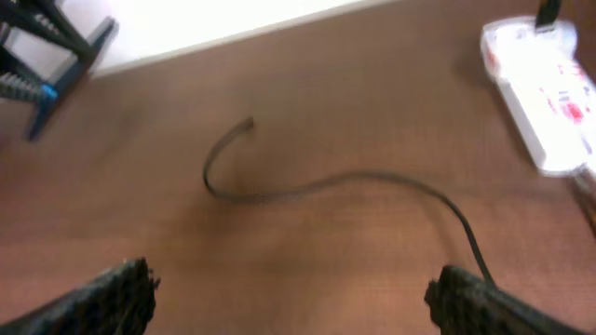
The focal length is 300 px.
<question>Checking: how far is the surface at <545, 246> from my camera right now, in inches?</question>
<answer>About 9.2 inches.</answer>
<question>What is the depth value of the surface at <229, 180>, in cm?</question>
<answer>About 37.4 centimeters.</answer>
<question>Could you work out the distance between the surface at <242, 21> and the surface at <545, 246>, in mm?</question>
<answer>About 573 millimeters.</answer>
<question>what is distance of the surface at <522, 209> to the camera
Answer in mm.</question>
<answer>About 254 millimeters.</answer>
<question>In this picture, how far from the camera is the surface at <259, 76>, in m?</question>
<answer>About 0.496 meters.</answer>
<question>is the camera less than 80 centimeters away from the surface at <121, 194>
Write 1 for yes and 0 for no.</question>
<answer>1</answer>
